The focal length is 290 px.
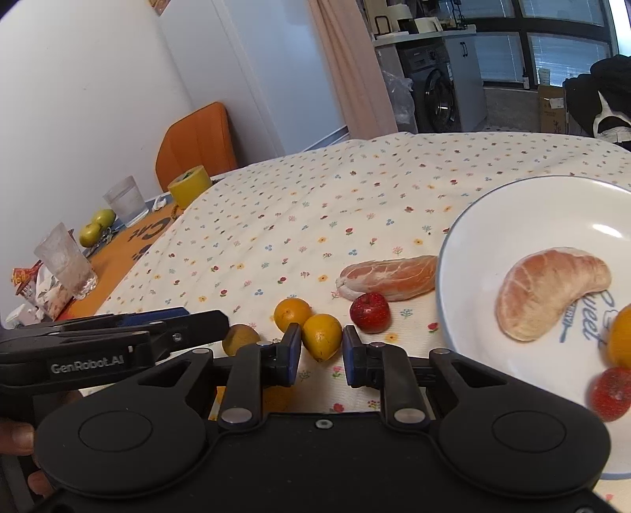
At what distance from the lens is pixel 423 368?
0.282 feet

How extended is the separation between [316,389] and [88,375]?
12.0 centimetres

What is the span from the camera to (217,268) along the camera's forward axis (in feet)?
0.942

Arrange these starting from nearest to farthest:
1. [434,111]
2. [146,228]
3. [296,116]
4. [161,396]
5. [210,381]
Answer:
[161,396]
[210,381]
[146,228]
[296,116]
[434,111]

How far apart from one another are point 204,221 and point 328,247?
0.226m

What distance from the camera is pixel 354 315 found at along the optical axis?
0.567 feet

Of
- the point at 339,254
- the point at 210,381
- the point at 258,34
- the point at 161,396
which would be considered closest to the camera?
the point at 161,396

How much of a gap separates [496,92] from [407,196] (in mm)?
2552

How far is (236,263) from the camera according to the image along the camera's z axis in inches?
11.18

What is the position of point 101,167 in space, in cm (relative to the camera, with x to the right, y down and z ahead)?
(-93.9, -39.3, 93.3)

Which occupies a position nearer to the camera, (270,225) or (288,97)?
(270,225)

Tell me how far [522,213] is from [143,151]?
136.3 cm

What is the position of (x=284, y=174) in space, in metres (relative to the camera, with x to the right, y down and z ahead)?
(-0.061, -0.132, 0.436)

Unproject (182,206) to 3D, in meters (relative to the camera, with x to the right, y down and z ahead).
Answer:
(-0.261, -0.100, 0.493)

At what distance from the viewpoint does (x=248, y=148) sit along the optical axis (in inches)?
41.16

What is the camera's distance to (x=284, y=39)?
807 millimetres

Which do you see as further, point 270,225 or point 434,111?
point 434,111

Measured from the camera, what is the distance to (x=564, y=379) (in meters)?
0.101

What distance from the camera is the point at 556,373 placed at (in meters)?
0.106

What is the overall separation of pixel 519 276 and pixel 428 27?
6.345 feet

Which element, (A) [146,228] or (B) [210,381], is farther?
(A) [146,228]

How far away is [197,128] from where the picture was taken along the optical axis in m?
1.019

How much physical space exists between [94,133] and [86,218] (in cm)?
35.9
